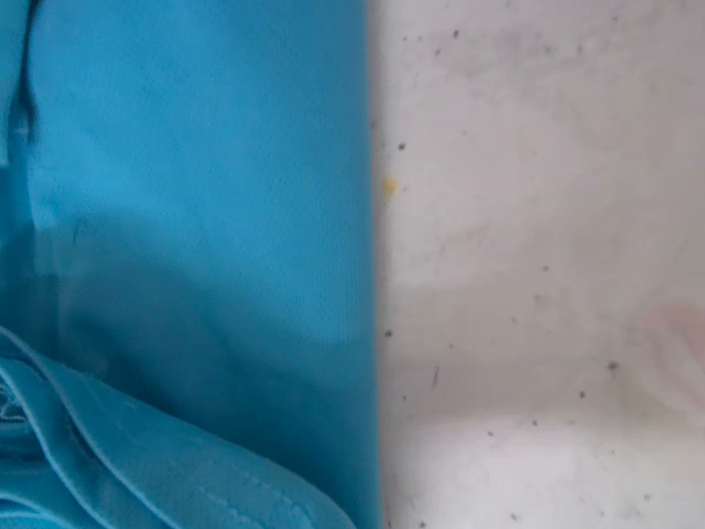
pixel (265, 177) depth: 11.9 centimetres
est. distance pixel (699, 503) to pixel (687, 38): 9.7 centimetres
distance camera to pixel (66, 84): 12.7 centimetres
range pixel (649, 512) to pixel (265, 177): 12.3 centimetres
